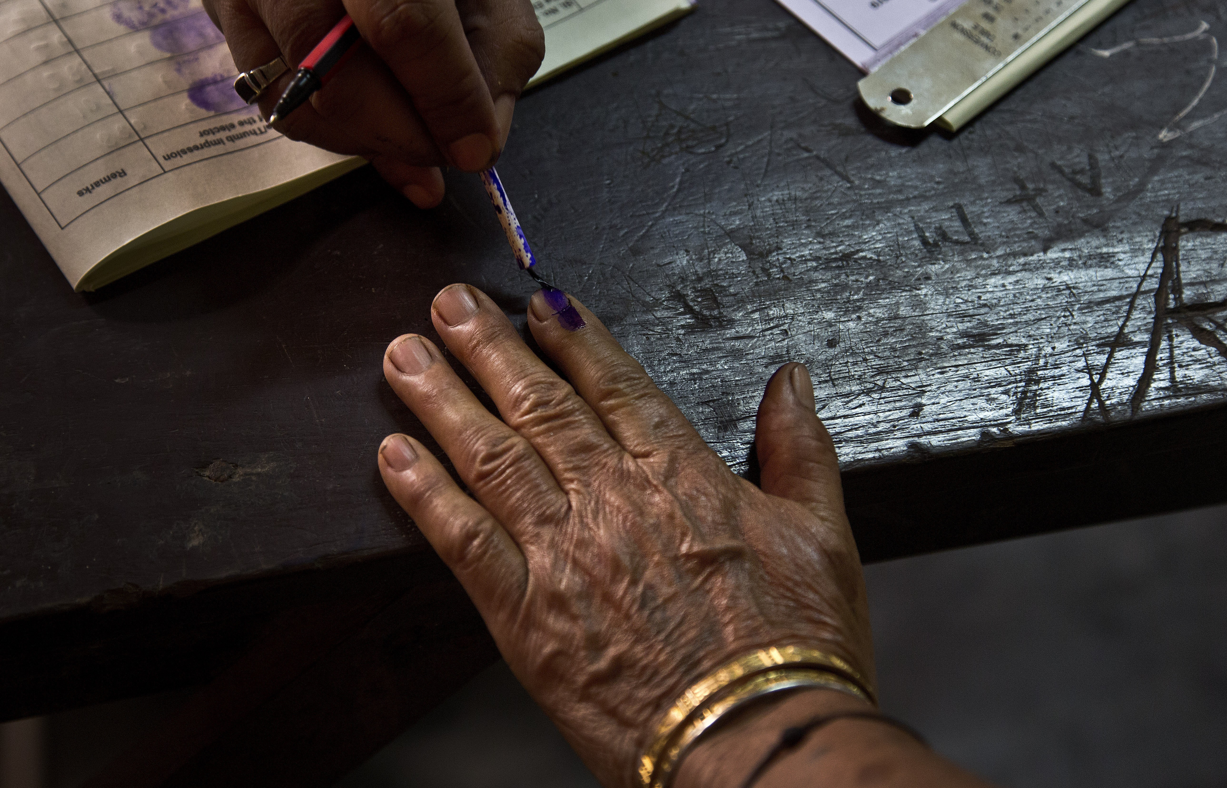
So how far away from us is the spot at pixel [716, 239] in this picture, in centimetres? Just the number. 39.0
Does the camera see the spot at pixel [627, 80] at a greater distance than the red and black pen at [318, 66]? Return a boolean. True
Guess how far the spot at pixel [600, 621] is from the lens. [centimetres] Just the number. 31.4
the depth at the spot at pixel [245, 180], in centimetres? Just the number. 38.9
